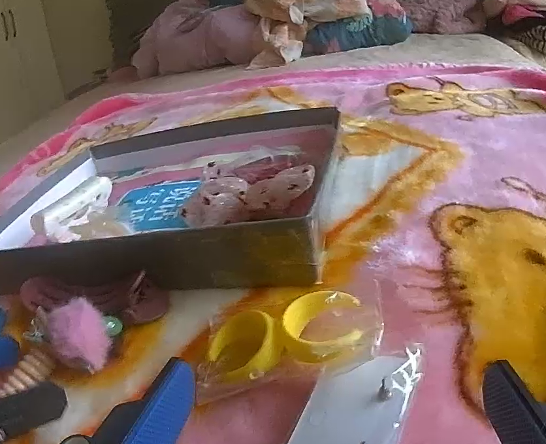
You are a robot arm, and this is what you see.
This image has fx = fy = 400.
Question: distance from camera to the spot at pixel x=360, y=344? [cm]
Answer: 14.3

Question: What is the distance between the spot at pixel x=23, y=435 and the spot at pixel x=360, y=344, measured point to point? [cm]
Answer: 17.8

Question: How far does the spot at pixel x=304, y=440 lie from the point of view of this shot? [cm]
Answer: 12.6

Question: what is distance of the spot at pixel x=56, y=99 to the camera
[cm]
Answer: 267.8

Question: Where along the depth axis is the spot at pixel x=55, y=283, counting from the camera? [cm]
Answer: 23.9

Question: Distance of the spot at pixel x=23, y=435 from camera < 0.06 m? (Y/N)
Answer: N

